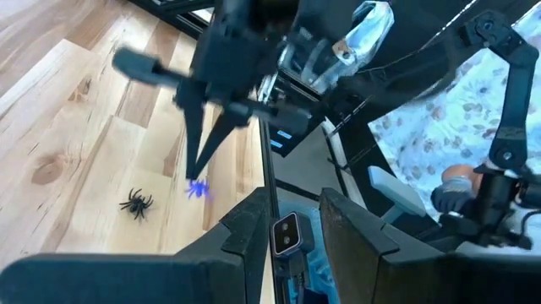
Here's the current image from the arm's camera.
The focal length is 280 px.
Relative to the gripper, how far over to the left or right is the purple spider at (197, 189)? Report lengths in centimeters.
left: 10.3
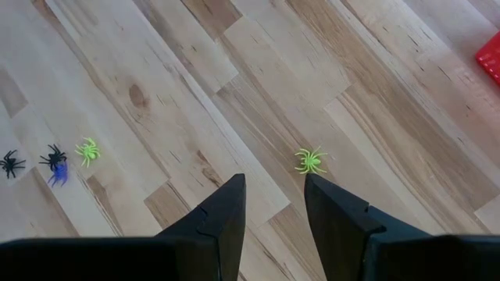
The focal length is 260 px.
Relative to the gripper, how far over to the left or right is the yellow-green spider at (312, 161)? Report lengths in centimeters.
right: 5.0
